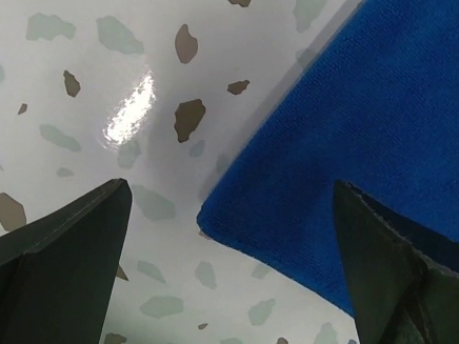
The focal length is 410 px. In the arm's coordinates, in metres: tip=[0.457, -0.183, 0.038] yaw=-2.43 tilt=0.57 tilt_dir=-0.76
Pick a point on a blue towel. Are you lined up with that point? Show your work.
Blue towel: at (440, 104)
Where the gripper would land: (233, 168)
Error right in the picture ≈ 0.079 m
Error up in the picture ≈ 0.027 m
Picture right, in the arm's axes = (cos(yaw), sin(yaw)) = (cos(-2.43), sin(-2.43)) = (-0.757, -0.653)
Picture up, in the arm's axes = (-sin(yaw), cos(yaw)) = (0.653, -0.757)
Move = error right × picture right + error up × picture up = 0.079 × (-0.757, -0.653) + 0.027 × (0.653, -0.757) = (-0.042, -0.072) m
New position = tip + move = (0.457, -0.183) + (-0.042, -0.072) = (0.415, -0.255) m
Length of the move = √((-0.042)² + (-0.072)²) = 0.083 m
Lined up (within 0.02 m)? 0.083 ≥ 0.02, so no
